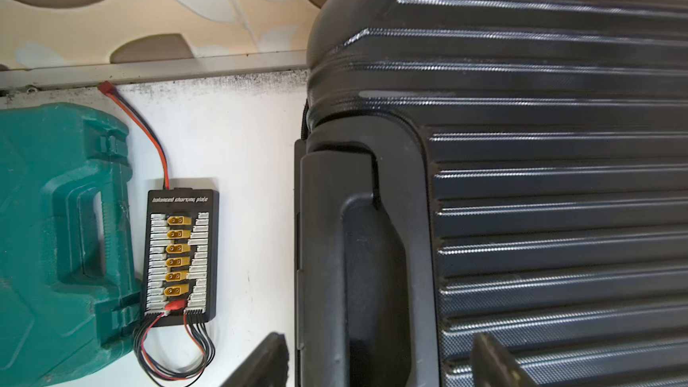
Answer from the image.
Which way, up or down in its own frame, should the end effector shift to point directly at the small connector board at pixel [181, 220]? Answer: down
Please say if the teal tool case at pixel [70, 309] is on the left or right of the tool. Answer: left
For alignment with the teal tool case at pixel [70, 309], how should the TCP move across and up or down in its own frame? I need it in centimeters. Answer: left 27.9 cm / down 10.6 cm
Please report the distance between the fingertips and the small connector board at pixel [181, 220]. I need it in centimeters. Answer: 29.4 cm
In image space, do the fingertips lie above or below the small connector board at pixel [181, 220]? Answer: below
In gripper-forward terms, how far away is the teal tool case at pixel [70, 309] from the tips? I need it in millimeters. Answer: 107 mm
